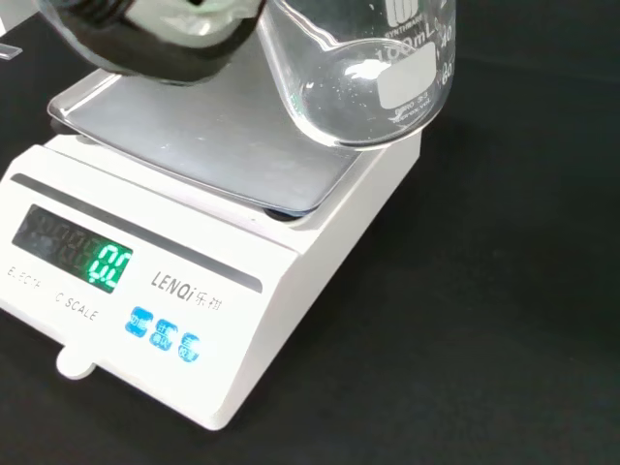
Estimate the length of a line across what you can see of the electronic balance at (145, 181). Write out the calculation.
Physical size ≈ 18.5 cm
Edges: (49, 112), (313, 301)
Apparent size = √((313 - 49)² + (301 - 112)²) = 325 px
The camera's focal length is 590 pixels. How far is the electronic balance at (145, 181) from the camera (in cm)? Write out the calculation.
Distance from the camera = focal length · physical size / apparent size = 590 · 18.5 / 325 = 33.6 cm
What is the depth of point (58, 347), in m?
0.332
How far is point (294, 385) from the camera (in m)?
0.312
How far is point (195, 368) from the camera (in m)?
0.284
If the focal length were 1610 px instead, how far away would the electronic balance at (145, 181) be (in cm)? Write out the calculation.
Distance from the camera = focal length · physical size / apparent size = 1610 · 18.5 / 325 = 91.6 cm
